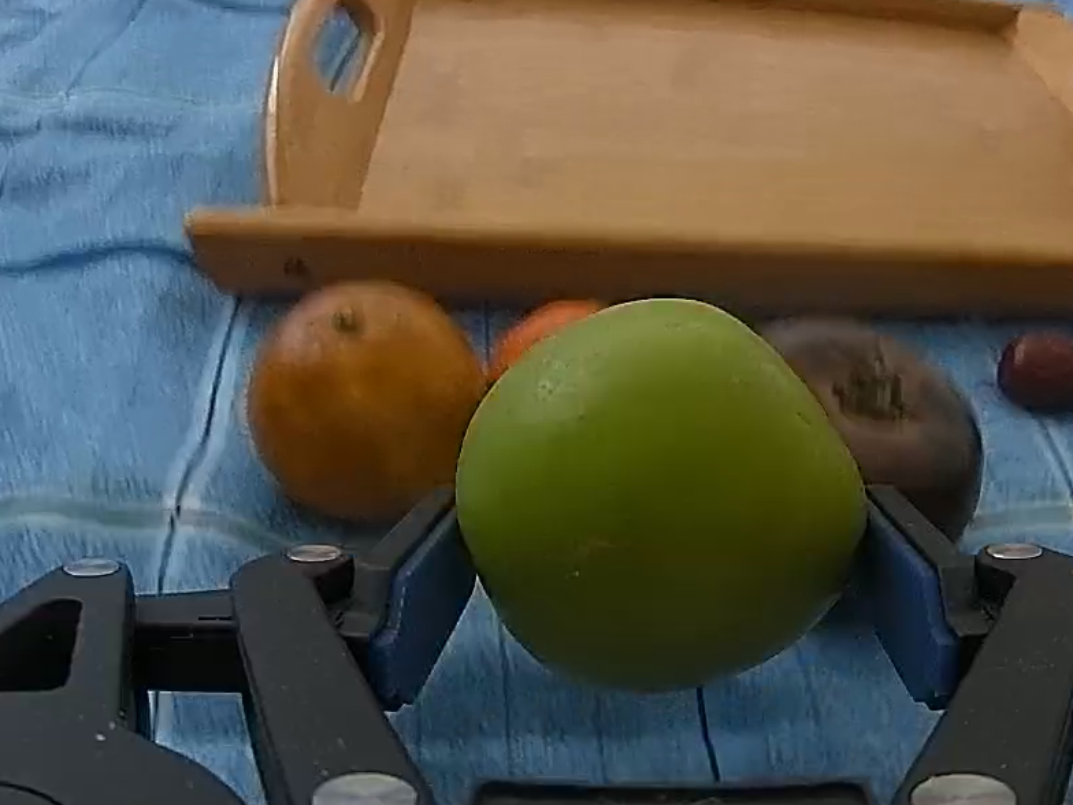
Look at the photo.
With left and right reversed by mistake, which of the green apple at (661, 488) or the dark brown fruit at (880, 414) would be picked as 'the one on the right'?
the green apple

If this were one lens of a stereo pair, which would show the smaller disparity between left and right images: the green apple at (661, 488) or the dark brown fruit at (880, 414)?
the dark brown fruit

If this photo were rotated 180 degrees, would the dark brown fruit at (880, 414) end up to the right or left of the green apple at (661, 488)?
left

If a background remover erased everything farther away than the nearer of the green apple at (661, 488) and the dark brown fruit at (880, 414), would the green apple at (661, 488) survive?
yes

